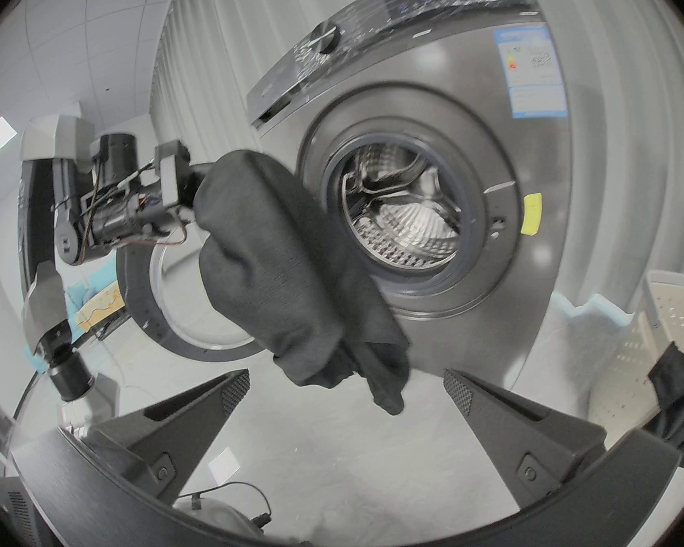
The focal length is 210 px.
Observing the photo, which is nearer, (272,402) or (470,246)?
(470,246)

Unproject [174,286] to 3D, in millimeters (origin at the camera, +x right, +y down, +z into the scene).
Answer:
(-358, 32, 372)

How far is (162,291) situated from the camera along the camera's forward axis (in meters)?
0.365

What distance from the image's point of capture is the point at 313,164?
409 millimetres

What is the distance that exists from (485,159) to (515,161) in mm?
40

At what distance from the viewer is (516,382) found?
0.367m

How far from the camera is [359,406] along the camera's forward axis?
0.548 meters

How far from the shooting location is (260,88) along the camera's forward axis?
350mm

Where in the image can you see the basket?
[669,321]

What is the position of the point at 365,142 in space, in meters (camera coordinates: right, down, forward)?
(0.039, -0.217, 0.308)

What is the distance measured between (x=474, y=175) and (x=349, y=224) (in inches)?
13.19

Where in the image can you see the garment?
(283,280)

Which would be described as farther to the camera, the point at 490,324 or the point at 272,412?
the point at 272,412

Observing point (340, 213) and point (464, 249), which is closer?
point (464, 249)

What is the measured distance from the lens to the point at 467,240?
29.5cm

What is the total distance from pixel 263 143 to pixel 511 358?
0.752 meters

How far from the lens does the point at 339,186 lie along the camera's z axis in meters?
0.453

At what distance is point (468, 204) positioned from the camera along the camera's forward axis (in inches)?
10.48

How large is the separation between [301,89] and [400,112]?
0.649 ft
